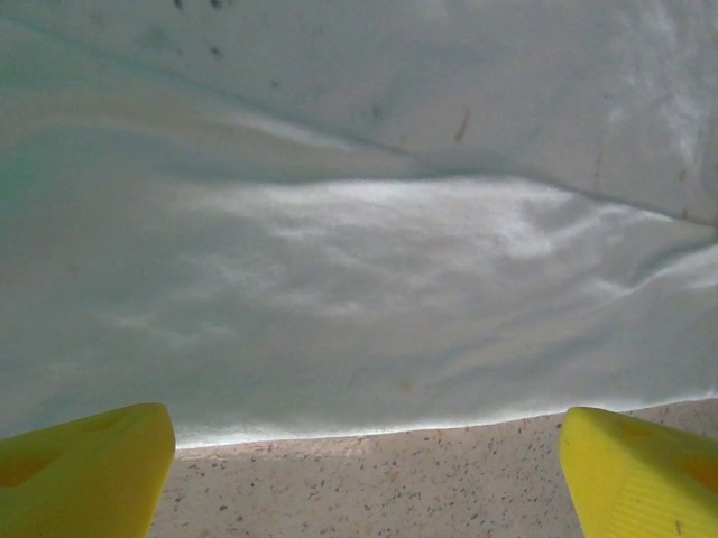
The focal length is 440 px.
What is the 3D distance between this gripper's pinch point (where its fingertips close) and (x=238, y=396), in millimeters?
87

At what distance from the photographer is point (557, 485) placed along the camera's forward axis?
0.848 ft

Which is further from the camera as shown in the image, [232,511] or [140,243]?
[232,511]

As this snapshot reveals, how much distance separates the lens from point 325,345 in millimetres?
176

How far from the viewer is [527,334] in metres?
0.221

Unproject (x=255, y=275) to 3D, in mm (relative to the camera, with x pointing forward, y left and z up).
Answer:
(159, 38, -2)

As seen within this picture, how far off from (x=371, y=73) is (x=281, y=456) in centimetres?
15.5

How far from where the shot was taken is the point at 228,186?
0.149 metres

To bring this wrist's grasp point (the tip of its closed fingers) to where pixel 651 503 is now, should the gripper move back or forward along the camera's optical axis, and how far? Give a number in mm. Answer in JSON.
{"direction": "back", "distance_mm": 28}

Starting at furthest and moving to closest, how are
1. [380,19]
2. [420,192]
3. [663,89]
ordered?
[663,89], [420,192], [380,19]

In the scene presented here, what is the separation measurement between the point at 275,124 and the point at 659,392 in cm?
29.6

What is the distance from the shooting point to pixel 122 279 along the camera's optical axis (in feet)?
0.462

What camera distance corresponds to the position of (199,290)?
15.2 cm

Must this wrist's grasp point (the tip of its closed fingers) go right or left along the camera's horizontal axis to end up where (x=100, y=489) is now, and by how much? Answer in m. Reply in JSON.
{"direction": "left", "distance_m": 0.043}

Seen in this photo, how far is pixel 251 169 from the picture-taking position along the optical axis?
0.151 meters

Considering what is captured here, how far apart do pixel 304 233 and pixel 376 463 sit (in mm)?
111

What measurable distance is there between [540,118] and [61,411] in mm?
223

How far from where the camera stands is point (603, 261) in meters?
0.237

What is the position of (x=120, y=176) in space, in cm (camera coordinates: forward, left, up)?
(13.5, 7.4, 2.9)

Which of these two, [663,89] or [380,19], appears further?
[663,89]

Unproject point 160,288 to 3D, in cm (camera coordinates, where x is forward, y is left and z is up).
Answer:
(14.6, 6.7, -0.7)

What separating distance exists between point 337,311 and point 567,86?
15.1 centimetres

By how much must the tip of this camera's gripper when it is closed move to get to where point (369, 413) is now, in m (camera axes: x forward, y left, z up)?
(0.098, -0.003, -0.029)

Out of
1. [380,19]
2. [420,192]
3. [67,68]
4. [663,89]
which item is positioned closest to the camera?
[67,68]

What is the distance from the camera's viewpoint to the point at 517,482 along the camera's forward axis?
24.3 centimetres

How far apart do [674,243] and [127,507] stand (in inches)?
11.95

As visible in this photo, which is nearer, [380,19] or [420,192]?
[380,19]
